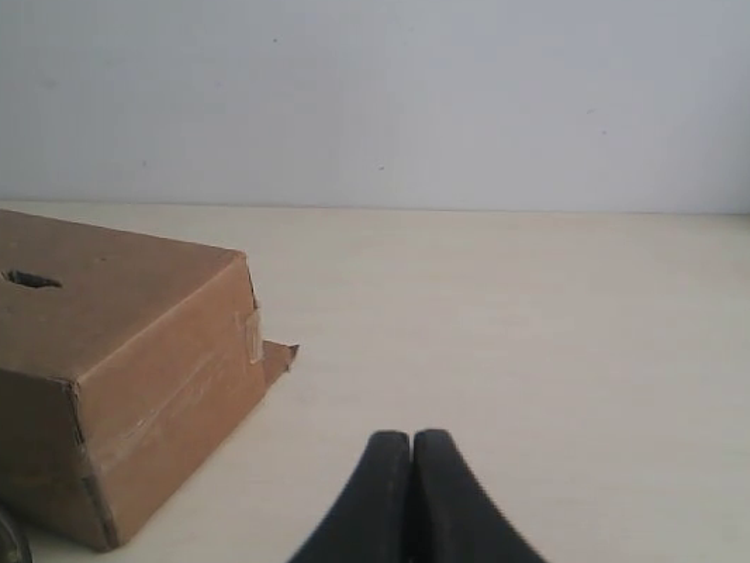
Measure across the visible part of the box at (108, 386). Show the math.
Physical span ≈ 17.0 cm
Edges: (81, 542), (135, 234)
Apparent span = √((135 - 81)² + (542 - 234)²) = 313 px
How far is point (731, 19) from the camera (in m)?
0.58
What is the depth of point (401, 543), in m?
0.09
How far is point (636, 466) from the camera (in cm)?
38.7
